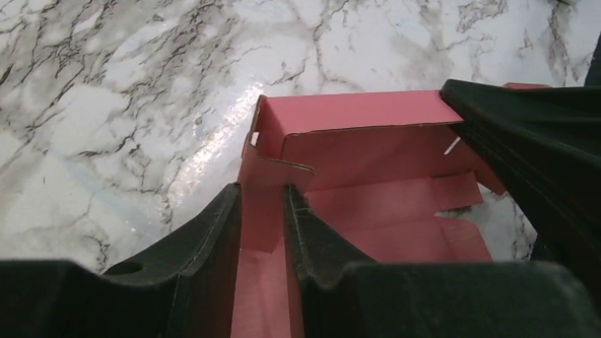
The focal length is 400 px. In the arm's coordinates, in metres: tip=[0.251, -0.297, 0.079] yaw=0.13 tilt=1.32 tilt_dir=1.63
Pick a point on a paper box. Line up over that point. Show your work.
Paper box: at (379, 163)
Going straight down, the gripper lands at: (261, 194)
Error right in the picture ≈ 0.069 m
Error up in the picture ≈ 0.031 m
Picture right, in the arm's axes = (cos(yaw), sin(yaw)) = (cos(0.13), sin(0.13)) = (0.992, 0.130)
Picture up, in the arm's axes = (-sin(yaw), cos(yaw)) = (-0.130, 0.992)
Move = error right × picture right + error up × picture up = 0.069 × (0.992, 0.130) + 0.031 × (-0.130, 0.992) = (0.064, 0.040) m
New position = tip + move = (0.251, -0.297) + (0.064, 0.040) = (0.315, -0.257) m
Distance to move = √(0.064² + 0.040²) = 0.075 m
Already lined up (within 0.02 m)? 0.075 ≥ 0.02, so no
